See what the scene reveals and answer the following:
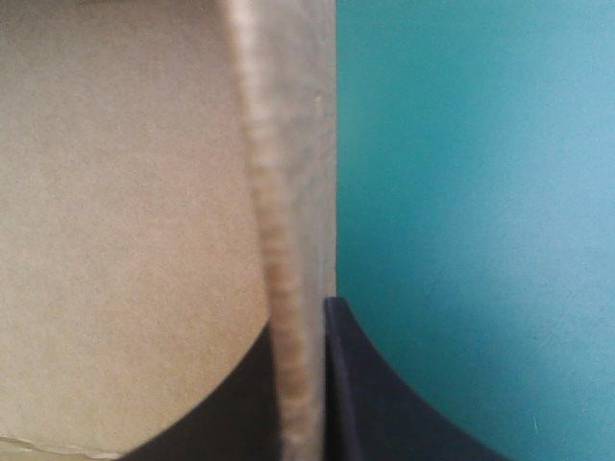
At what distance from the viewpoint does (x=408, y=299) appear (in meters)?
0.383

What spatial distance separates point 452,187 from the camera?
1.289ft

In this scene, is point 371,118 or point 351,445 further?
point 371,118

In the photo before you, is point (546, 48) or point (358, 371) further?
point (546, 48)

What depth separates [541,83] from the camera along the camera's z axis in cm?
38.5

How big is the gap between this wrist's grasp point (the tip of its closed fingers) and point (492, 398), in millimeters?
272

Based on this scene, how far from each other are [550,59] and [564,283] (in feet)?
0.596

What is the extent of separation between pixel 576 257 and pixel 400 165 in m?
0.153

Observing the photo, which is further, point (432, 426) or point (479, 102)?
point (479, 102)

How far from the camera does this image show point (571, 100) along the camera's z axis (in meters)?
0.371

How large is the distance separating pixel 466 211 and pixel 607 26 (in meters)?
0.181

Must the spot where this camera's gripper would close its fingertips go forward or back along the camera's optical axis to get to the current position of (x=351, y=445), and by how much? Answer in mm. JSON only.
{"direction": "back", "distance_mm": 59}

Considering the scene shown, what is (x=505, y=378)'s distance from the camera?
0.338 meters

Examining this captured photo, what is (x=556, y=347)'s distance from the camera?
32.9cm

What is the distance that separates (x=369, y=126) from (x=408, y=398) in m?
0.386

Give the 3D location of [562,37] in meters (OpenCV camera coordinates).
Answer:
(0.207, -0.138, 0.388)

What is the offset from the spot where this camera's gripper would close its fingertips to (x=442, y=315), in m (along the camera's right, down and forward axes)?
(0.104, 0.051, 0.246)

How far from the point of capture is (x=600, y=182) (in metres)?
0.345

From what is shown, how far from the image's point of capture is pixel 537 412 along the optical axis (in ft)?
1.060

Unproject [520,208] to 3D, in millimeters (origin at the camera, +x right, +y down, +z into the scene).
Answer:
(163, 1, 365)

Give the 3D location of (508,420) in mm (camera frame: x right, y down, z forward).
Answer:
(139, 146, 330)

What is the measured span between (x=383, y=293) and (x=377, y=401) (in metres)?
0.325

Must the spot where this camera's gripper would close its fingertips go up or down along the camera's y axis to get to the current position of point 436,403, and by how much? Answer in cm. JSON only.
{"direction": "down", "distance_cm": 11.2}

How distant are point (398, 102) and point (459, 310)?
0.194m

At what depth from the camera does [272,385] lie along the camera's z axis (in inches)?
3.12
